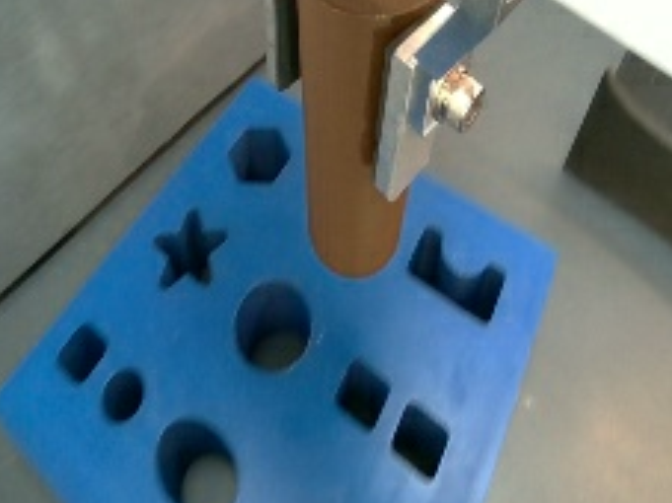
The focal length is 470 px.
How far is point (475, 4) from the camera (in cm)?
10.5
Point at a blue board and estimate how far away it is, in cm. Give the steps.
Position in the image: (374, 454)
Edge pixels: (96, 276), (482, 494)
Span in pixels = sqrt((482 - 96)**2 + (494 - 276)**2) = 443 px
Actual span ~ 22.9 cm
Distance from the camera = focal length * actual span / span in pixels = 470 * 22.9 / 443 = 24.3 cm
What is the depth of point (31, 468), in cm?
27.5
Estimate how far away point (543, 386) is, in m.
0.288
